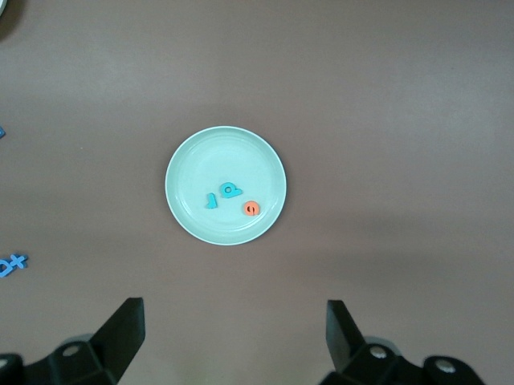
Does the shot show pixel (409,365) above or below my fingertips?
below
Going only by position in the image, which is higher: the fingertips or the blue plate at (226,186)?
the blue plate at (226,186)
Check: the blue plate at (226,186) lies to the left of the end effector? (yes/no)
yes
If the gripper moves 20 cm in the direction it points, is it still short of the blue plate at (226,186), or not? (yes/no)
yes
